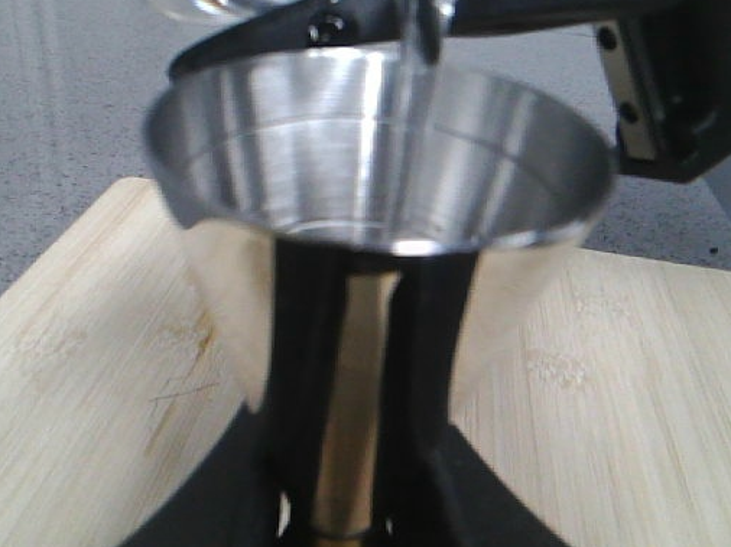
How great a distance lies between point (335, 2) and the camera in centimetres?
9.3

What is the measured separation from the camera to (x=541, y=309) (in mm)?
269

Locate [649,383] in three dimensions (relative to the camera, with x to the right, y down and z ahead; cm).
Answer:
(9.3, 3.6, 24.1)

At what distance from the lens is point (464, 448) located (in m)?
0.096

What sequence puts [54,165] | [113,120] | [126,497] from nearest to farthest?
[126,497] < [54,165] < [113,120]

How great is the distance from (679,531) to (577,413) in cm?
4.3

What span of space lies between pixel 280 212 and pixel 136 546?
0.042 meters

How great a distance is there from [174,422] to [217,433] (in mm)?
13

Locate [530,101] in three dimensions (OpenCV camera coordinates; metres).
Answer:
(0.020, -0.020, 0.084)

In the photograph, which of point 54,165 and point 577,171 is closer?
point 577,171

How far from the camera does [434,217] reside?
93 millimetres

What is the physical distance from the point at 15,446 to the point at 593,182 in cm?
17.0

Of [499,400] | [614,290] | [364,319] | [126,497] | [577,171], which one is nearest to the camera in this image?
[364,319]

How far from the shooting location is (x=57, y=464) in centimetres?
18.6

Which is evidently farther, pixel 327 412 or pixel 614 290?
pixel 614 290

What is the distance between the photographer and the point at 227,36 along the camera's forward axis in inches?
3.70

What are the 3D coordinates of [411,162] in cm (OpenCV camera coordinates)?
(0.6, -1.5, 9.3)

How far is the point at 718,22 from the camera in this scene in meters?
0.122

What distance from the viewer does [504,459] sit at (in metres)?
0.206

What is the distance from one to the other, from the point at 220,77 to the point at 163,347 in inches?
6.26

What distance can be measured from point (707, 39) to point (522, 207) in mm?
62

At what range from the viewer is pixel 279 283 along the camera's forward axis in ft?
0.195

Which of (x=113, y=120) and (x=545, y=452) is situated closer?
(x=545, y=452)
